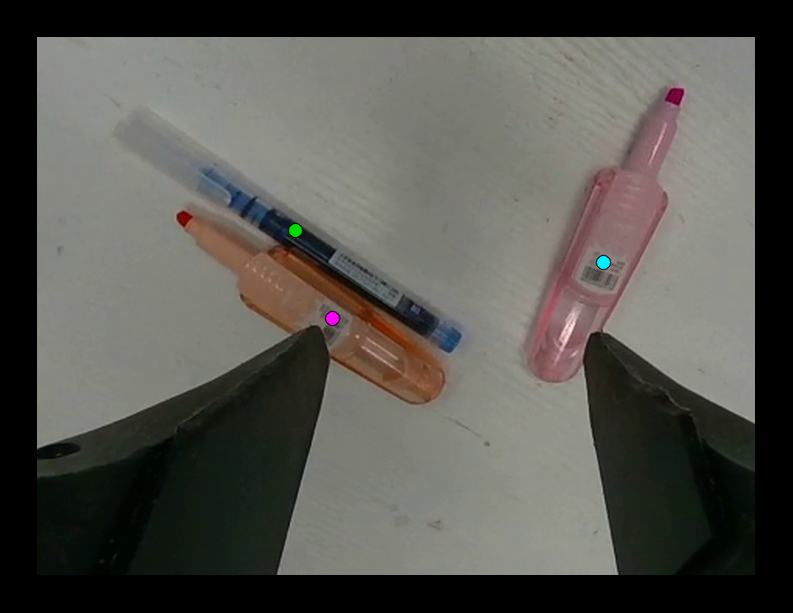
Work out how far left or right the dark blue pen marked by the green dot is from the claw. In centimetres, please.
About 6.2 centimeters left, I think.
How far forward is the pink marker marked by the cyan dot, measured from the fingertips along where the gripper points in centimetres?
Around 6.0 centimeters forward.
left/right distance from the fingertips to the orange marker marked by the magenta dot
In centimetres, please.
It comes to 4.9 centimeters left.
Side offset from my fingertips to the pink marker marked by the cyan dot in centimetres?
5.0 centimeters right, approximately.
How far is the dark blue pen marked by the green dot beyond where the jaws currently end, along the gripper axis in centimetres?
7.4 centimeters or so.
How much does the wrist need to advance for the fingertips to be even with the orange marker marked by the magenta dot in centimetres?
Roughly 5.1 centimeters.
